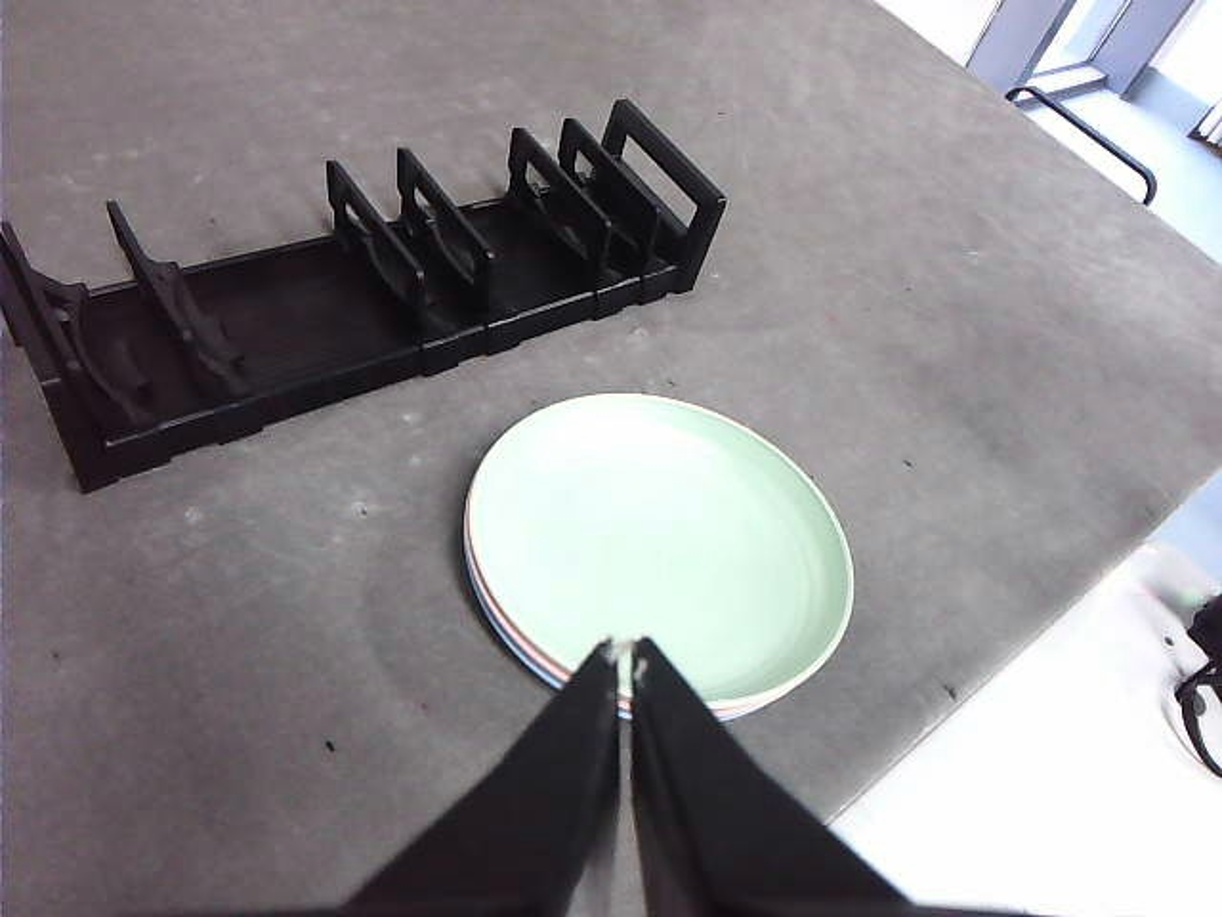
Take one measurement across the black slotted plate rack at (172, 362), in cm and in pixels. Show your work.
Actual size ≈ 38.9 cm
Edge pixels: (32, 362), (675, 147)
Apparent size = √((675 - 32)² + (362 - 147)²) = 678 px
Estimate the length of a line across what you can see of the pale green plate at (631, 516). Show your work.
Actual size ≈ 20.8 cm
Edge pixels: (469, 503), (851, 586)
Apparent size = √((851 - 469)² + (586 - 503)²) = 391 px
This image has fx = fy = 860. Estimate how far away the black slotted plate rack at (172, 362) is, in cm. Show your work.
Distance from the camera = focal length × actual size / apparent size = 860 × 38.9 / 678 = 49.3 cm
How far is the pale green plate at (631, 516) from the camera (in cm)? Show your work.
Distance from the camera = focal length × actual size / apparent size = 860 × 20.8 / 391 = 45.7 cm
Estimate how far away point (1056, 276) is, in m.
0.771
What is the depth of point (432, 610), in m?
0.431
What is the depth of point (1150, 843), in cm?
45.5
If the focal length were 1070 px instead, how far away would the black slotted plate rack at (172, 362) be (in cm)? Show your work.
Distance from the camera = focal length × actual size / apparent size = 1070 × 38.9 / 678 = 61.4 cm
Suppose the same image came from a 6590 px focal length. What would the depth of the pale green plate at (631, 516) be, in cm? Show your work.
Distance from the camera = focal length × actual size / apparent size = 6590 × 20.8 / 391 = 350.6 cm
